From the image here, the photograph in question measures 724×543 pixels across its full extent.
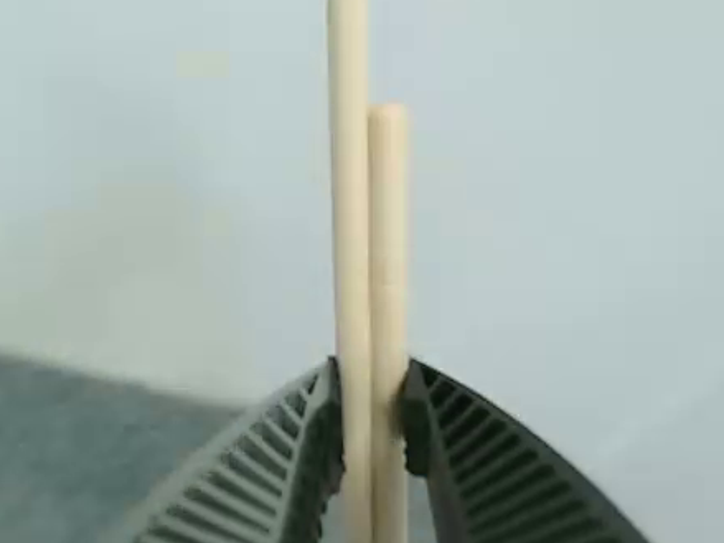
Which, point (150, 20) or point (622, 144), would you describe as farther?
point (622, 144)

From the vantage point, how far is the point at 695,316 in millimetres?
643

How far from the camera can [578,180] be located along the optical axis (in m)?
0.49

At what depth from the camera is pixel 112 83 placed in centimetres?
38.2

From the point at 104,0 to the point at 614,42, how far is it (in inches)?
10.82

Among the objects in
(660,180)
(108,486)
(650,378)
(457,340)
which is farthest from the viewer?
(650,378)

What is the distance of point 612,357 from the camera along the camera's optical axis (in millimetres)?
659

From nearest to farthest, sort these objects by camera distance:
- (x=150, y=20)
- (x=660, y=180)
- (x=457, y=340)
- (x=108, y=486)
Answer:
(x=150, y=20) → (x=108, y=486) → (x=660, y=180) → (x=457, y=340)

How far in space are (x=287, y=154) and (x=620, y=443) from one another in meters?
0.52

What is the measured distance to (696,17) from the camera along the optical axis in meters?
0.42

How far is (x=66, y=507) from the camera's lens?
1.437ft

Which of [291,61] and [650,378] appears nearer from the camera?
[291,61]

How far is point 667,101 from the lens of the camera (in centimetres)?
46.3

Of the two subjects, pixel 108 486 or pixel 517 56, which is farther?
pixel 108 486

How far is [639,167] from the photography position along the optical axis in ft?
1.63

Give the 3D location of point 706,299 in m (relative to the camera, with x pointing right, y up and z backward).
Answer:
(0.298, -0.024, -0.628)

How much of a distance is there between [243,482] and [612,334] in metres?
0.58

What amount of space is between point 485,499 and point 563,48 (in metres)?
0.38

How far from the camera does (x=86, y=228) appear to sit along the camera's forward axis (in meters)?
0.44

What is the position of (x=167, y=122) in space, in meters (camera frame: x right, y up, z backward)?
(-0.103, 0.079, -0.403)

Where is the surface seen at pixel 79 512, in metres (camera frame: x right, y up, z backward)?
(-0.160, -0.137, -0.440)

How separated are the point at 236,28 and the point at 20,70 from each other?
10.4 centimetres

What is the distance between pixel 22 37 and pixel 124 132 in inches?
2.61
